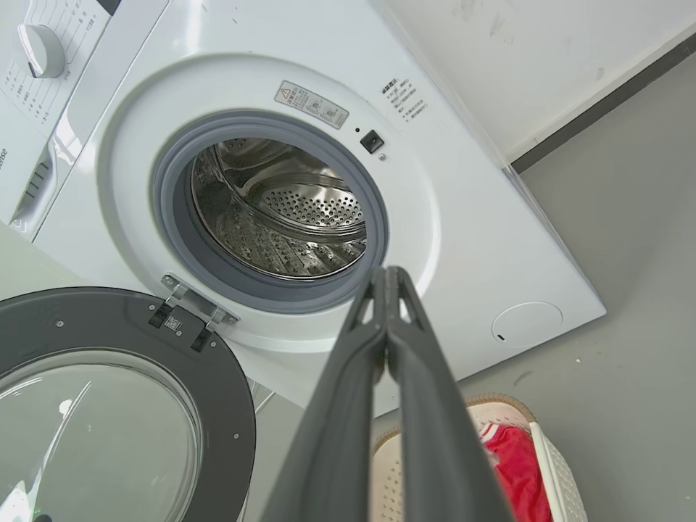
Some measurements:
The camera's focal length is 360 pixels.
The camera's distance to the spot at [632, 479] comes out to 16.6 inches.
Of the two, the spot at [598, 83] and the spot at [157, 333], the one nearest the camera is the spot at [157, 333].
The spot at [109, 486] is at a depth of 19.6 inches.
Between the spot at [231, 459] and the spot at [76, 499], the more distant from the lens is the spot at [231, 459].
